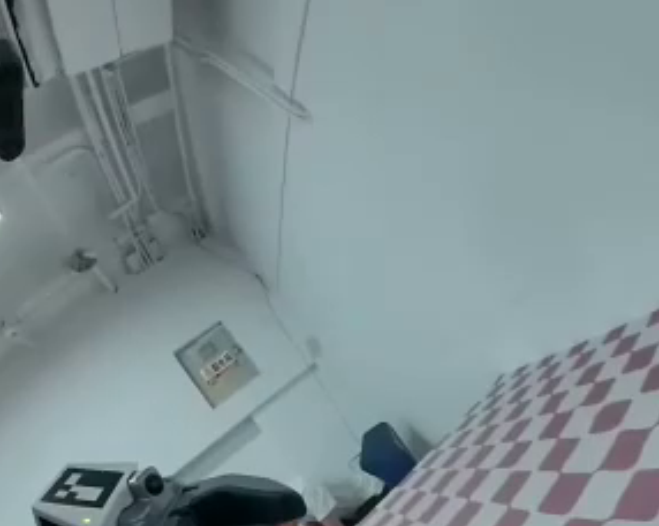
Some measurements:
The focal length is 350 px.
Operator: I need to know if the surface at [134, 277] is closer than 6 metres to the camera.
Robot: yes
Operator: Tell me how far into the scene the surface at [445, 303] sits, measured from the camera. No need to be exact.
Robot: 1.2 metres
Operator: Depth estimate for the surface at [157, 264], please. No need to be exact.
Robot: 3.0 metres
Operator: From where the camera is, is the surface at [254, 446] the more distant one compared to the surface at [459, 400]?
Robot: yes
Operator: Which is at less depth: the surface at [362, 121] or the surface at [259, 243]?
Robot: the surface at [362, 121]
